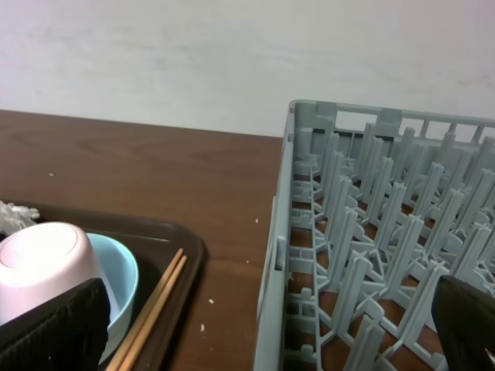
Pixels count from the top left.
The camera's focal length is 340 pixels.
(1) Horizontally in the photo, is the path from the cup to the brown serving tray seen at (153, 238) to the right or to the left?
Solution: Right
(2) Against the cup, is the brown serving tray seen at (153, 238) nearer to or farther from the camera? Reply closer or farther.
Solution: Farther
